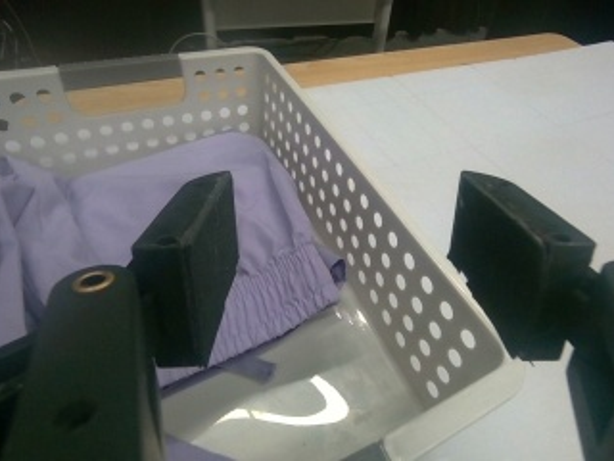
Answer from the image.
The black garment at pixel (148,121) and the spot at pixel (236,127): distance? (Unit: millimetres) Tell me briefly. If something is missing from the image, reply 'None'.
None
how far away is the spot at pixel (415,340) from the camera in this shot
(Unit: millimetres) Tell me briefly.
I'd estimate 206 mm.
